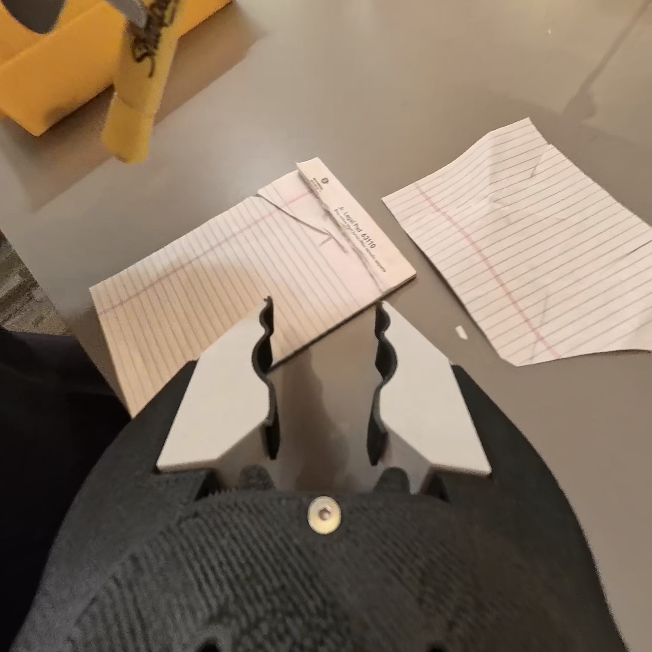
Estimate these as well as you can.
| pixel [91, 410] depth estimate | 0.19 metres |
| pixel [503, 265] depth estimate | 0.18 metres |
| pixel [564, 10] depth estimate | 0.24 metres |
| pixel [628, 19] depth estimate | 0.23 metres |
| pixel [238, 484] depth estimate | 0.07 metres |
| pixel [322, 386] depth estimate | 0.17 metres |
